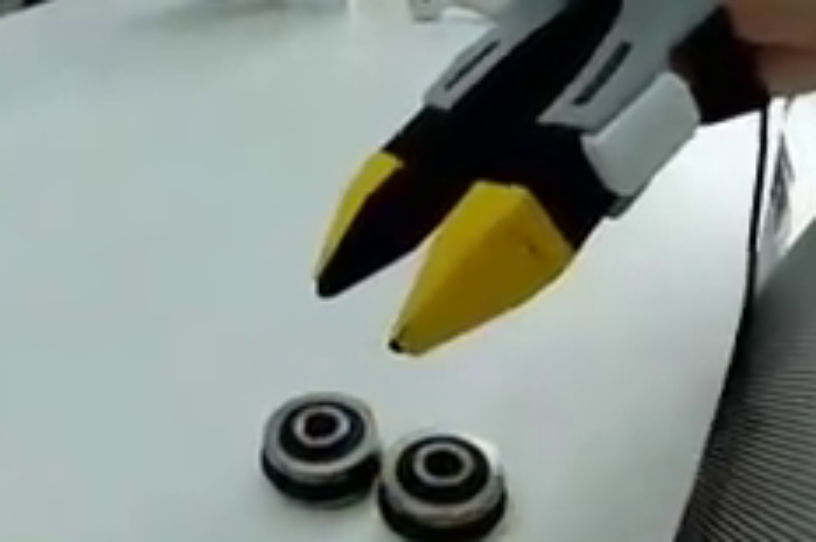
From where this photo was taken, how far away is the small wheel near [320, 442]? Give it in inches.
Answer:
Approximately 9.9 inches.
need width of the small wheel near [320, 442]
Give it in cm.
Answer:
4.2 centimeters, roughly.
